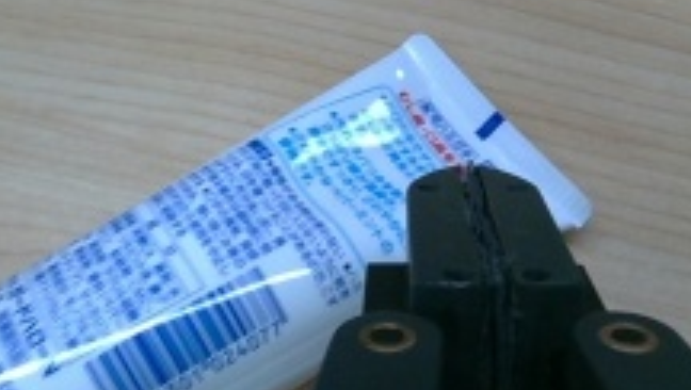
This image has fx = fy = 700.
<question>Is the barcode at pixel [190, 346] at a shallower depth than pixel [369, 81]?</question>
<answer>Yes.</answer>
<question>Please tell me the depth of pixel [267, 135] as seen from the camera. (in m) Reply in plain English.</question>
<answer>In this image, the depth of pixel [267, 135] is roughly 0.146 metres.</answer>
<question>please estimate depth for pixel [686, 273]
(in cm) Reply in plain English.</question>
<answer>The z-distance from the camera to pixel [686, 273] is 14.0 centimetres.</answer>
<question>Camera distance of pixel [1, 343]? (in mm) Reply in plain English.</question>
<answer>The z-distance from the camera to pixel [1, 343] is 120 millimetres.</answer>
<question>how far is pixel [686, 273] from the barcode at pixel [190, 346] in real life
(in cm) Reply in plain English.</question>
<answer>Measured in 3D, the distance from the barcode at pixel [190, 346] to pixel [686, 273] is 10.0 centimetres.</answer>
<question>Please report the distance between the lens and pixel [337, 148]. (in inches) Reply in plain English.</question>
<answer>The range from the camera to pixel [337, 148] is 5.7 inches.</answer>
